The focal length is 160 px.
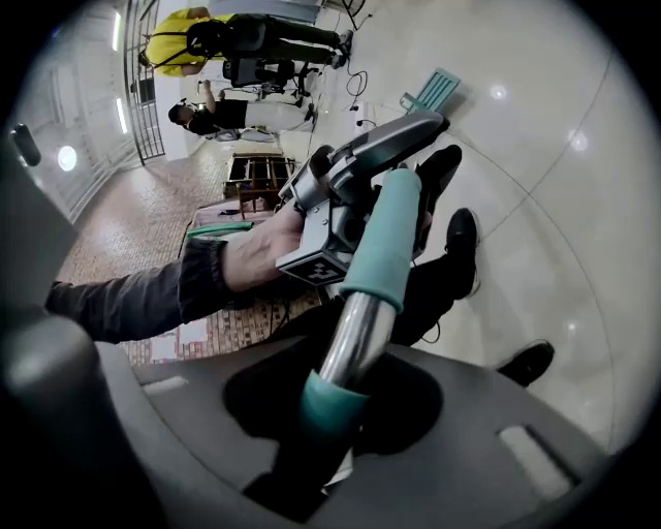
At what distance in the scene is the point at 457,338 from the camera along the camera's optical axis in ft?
1.476

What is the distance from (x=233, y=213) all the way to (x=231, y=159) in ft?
4.043

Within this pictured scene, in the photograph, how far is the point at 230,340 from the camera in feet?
3.723

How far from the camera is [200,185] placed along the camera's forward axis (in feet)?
6.791

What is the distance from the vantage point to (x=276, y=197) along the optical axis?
1610 millimetres

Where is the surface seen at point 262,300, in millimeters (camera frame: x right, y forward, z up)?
(-672, 1417, -356)

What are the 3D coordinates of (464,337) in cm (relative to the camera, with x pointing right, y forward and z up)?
(46.8, 42.5, -26.2)

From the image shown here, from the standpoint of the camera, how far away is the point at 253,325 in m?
1.266

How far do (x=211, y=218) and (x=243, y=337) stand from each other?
1239 millimetres

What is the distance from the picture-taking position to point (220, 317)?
1.212m

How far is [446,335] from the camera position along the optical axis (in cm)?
48.8

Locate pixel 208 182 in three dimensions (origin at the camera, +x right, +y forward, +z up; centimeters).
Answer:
(-219.9, 215.2, 143.7)

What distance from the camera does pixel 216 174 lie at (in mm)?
2338

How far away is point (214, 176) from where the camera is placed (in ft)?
7.510
